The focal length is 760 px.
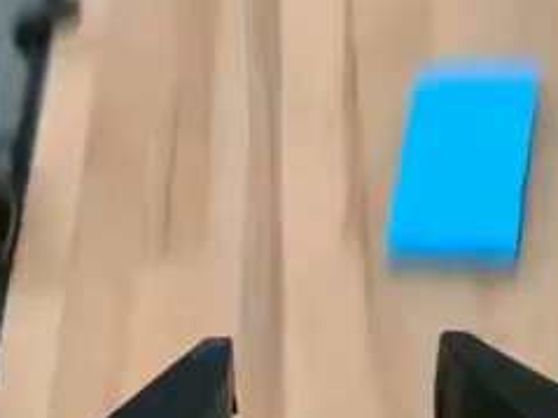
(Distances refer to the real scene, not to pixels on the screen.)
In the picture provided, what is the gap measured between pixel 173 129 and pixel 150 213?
6.4 centimetres

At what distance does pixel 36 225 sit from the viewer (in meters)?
0.500

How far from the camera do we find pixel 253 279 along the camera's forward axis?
41.5 cm

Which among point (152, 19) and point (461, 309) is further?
point (152, 19)

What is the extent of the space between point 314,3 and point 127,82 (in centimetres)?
14.3

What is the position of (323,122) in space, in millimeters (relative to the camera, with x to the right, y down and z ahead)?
(26, -51, 453)

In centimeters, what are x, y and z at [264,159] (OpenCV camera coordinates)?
(-0.9, -2.9, 45.5)

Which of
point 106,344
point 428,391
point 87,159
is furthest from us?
point 87,159

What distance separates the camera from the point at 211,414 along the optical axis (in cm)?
8.0

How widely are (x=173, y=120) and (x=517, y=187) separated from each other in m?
0.234

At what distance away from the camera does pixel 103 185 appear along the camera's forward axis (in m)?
0.496

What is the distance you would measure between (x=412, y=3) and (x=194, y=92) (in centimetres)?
15.1

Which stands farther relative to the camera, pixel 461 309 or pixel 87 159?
pixel 87 159

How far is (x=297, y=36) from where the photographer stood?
0.498 m

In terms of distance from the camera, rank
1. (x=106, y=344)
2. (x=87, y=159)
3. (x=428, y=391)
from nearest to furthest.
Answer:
(x=428, y=391), (x=106, y=344), (x=87, y=159)

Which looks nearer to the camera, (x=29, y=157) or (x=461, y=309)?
(x=461, y=309)

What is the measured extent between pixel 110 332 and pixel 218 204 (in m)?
0.098

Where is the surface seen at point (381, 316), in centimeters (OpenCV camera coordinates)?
(5.1, 5.4, 37.5)

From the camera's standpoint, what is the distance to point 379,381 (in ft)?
1.175

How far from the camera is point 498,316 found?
0.354m

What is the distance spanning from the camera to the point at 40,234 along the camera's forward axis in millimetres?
493

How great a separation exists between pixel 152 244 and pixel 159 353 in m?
0.073

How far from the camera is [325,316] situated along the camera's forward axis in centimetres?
38.7
